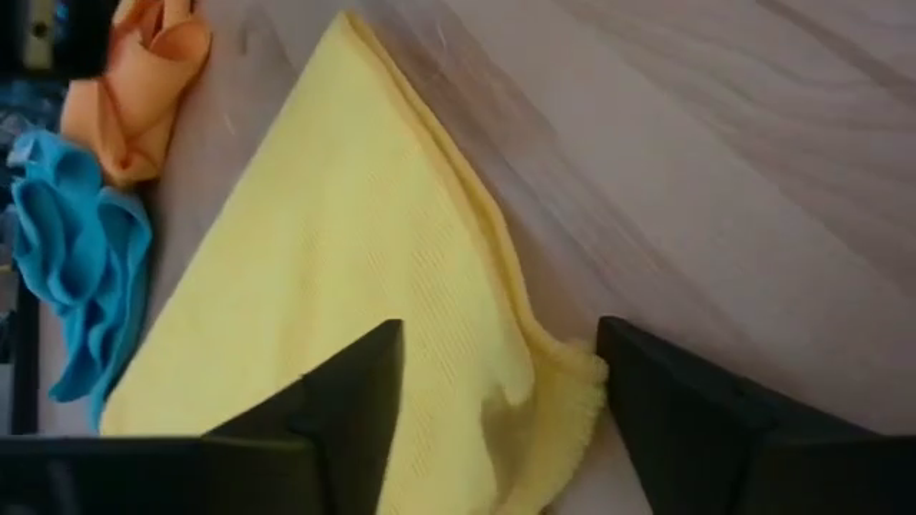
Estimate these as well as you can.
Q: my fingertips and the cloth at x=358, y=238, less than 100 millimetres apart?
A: yes
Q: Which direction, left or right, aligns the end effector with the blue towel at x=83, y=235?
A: Should be left.
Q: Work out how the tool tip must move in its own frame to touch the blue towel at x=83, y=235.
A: Go 270 millimetres to the left, 34 millimetres down and 204 millimetres forward.
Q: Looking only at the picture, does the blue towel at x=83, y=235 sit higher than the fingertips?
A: Yes.
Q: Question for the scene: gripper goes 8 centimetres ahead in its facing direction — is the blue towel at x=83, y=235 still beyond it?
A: yes
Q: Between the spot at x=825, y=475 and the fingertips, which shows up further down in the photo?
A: The spot at x=825, y=475 is further down in the photo.
